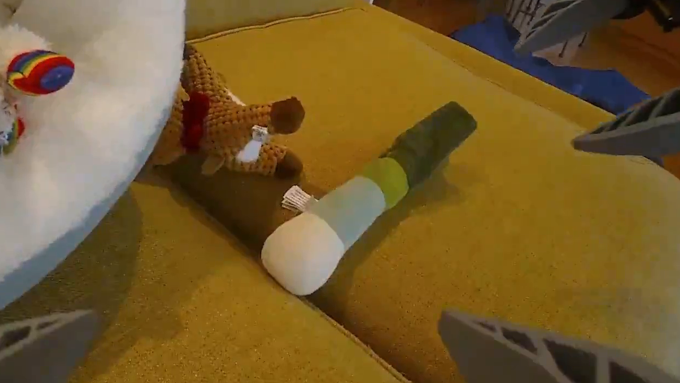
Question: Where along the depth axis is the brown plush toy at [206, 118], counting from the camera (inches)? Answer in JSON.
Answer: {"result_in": 18.4}

